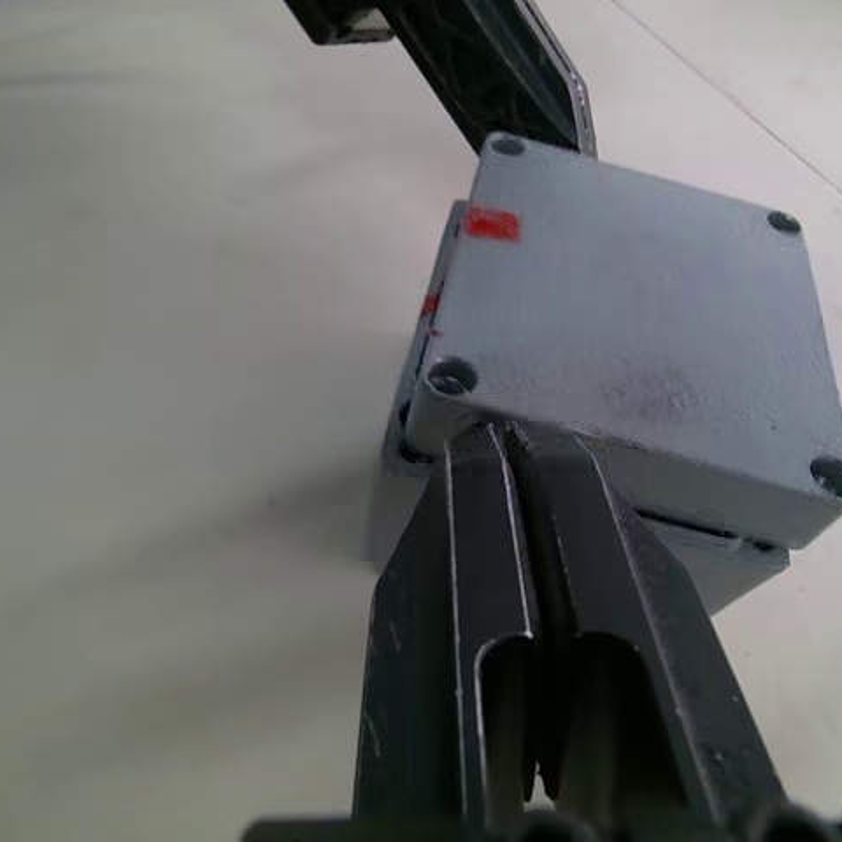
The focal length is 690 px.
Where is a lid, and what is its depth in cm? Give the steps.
Pixel: (635, 335)
Edge pixels: (439, 292), (835, 386)
Size in the image = sqrt((835 - 439)^2 + (386 - 292)^2) = 407 px
Physical size: about 6.8 cm
Depth = focal length * physical size / size in the image = 690 * 6.8 / 407 = 11.5 cm
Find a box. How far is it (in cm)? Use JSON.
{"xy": [409, 395], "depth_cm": 10.7}
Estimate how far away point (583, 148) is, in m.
0.157
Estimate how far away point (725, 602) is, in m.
0.124
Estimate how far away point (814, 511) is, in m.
0.102
